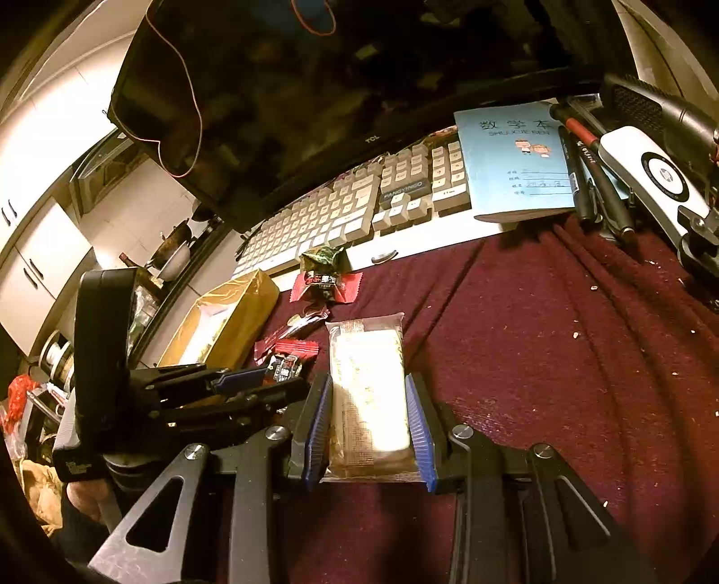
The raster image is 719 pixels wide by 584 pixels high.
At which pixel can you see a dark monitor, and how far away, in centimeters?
(315, 90), 25.8 centimeters

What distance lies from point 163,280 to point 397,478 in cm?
126.0

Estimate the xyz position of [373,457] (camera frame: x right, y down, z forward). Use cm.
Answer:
(0.3, 6.1, 10.3)

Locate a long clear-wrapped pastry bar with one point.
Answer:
[366, 360]

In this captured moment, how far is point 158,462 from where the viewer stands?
82 mm

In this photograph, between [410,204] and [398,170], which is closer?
[410,204]

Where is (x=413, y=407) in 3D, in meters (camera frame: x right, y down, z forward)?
(0.018, 0.038, 0.101)

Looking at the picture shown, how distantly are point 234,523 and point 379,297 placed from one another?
0.624ft

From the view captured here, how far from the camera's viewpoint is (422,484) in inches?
4.33

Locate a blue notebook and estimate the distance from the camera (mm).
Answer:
(517, 157), 174 mm

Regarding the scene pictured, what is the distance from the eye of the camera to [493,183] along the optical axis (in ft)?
0.561

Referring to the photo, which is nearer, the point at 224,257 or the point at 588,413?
the point at 588,413

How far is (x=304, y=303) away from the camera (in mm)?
284

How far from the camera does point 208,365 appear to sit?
24.0 cm

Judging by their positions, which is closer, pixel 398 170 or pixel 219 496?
pixel 219 496

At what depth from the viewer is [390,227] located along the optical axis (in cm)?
26.3

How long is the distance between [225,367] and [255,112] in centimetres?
33.6

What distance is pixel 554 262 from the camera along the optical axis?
0.462 feet

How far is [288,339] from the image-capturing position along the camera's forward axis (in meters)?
0.233

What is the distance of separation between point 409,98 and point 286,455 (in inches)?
13.54
